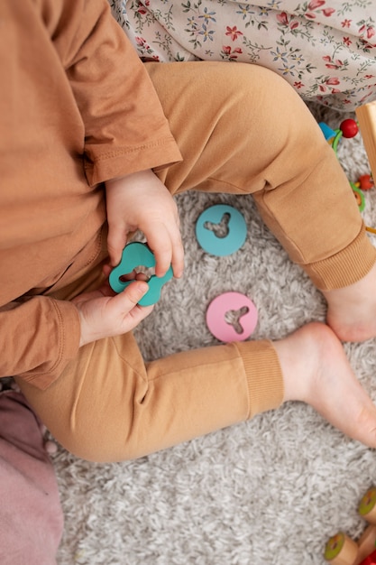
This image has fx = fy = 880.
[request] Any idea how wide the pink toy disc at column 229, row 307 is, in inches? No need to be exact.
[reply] Something like 2 inches.
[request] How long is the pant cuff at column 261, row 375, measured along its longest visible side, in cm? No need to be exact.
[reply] 7 centimetres end to end.
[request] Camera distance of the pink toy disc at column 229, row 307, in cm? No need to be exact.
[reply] The depth is 90 centimetres.
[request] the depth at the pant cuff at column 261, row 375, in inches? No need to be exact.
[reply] It's roughly 33 inches from the lens.
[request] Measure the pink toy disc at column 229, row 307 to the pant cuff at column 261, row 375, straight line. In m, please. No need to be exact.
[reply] Just about 0.09 metres.
